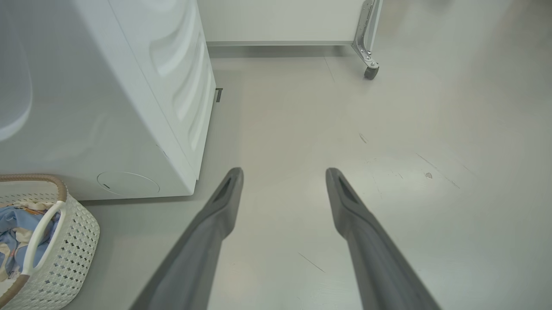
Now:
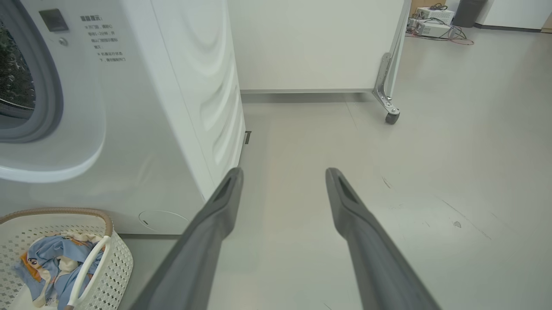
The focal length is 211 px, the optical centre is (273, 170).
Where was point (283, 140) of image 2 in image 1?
[257, 97]
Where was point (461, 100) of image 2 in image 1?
[440, 55]
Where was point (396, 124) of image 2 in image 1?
[375, 79]
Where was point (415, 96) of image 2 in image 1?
[395, 50]
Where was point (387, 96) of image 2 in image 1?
[367, 50]
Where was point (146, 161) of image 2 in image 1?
[89, 111]
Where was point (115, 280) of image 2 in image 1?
[79, 247]
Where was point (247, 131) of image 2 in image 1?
[218, 89]
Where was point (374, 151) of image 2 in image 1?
[352, 107]
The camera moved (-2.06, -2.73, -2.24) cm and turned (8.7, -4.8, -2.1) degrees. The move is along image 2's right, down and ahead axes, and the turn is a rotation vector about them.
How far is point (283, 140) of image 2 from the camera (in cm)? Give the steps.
In image 1: (257, 97)
Lens distortion: small
Without the rotation = (257, 97) rotated by (-8.7, 4.8, 2.1) degrees = (277, 131)
Shift in y = 131 - 140 = -9 px, too small to triangulate
Depth ≈ 79.9 cm
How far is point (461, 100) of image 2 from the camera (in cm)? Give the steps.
In image 1: (440, 55)
Lens distortion: too large to triangulate
Depth ≈ 98.1 cm
